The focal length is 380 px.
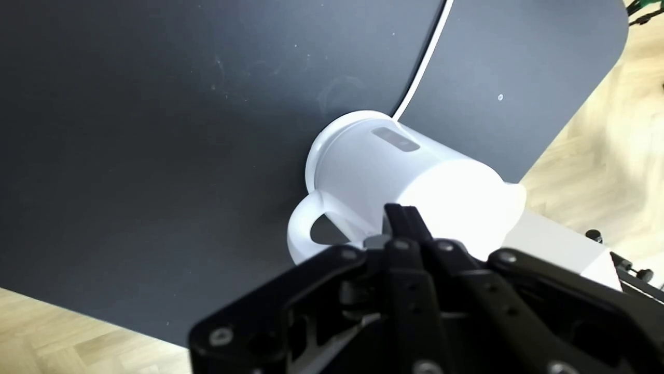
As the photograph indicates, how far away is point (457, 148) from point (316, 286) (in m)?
0.435

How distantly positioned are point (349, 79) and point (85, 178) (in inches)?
10.79

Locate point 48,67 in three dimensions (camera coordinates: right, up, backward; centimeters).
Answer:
(-23.3, 10.0, -31.1)

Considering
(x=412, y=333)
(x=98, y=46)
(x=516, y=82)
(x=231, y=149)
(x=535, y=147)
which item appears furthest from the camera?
(x=535, y=147)

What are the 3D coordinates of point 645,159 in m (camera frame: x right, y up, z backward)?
(1.545, 0.149, -1.888)

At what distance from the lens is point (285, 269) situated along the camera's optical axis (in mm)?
468

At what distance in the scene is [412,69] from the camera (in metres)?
0.431

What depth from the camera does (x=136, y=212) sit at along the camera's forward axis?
379mm

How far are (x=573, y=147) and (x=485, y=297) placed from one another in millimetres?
1895

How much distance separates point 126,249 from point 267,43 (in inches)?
9.85

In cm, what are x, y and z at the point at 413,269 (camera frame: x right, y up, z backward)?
(2.3, -2.3, -10.8)

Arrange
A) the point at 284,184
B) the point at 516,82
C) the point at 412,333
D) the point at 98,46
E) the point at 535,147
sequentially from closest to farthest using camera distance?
the point at 412,333 < the point at 98,46 < the point at 284,184 < the point at 516,82 < the point at 535,147

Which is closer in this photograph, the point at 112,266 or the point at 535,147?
the point at 112,266

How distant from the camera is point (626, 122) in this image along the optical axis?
1741 millimetres

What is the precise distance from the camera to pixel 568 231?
3.773 ft

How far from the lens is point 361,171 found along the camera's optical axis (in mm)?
326

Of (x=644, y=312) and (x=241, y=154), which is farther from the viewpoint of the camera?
(x=241, y=154)

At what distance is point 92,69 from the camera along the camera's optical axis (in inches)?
12.70

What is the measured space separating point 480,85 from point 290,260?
1.048 feet

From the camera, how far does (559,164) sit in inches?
66.27

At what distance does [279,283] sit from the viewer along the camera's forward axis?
0.348 ft

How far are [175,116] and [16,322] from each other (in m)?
1.128

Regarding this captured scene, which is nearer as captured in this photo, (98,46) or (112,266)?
(98,46)
